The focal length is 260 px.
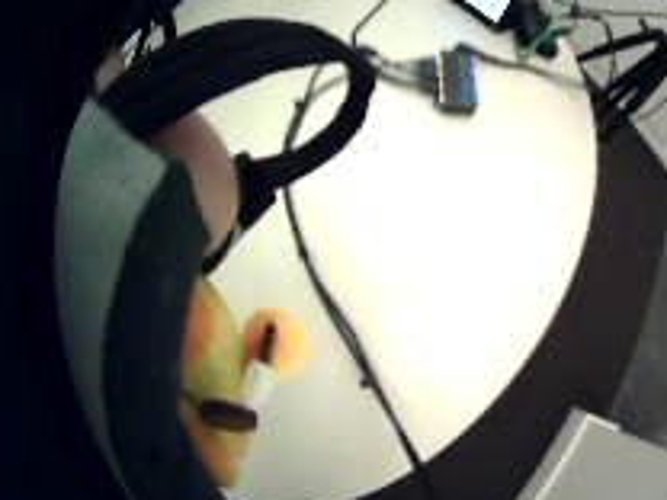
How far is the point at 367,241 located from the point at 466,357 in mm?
136

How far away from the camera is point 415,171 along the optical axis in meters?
0.23

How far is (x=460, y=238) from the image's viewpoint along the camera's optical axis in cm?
21.7

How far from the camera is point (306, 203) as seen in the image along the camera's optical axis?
244mm

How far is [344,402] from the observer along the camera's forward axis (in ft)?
0.70

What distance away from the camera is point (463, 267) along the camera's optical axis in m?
0.21

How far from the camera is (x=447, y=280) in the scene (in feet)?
0.70

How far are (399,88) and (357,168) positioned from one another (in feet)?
0.35

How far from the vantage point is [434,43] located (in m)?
0.26

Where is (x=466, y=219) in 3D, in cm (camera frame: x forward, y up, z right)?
(21.9, 2.8, 12.0)

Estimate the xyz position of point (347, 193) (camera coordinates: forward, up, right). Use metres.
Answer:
(0.240, 0.050, 0.012)

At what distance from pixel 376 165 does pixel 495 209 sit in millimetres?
124

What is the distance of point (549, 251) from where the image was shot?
199 millimetres

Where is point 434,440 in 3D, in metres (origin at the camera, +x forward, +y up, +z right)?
(0.196, -0.181, 0.070)

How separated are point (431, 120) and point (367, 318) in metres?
0.20

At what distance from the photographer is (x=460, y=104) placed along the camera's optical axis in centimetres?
21.4

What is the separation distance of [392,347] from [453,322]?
58 mm

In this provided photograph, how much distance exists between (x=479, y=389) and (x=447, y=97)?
0.952 feet
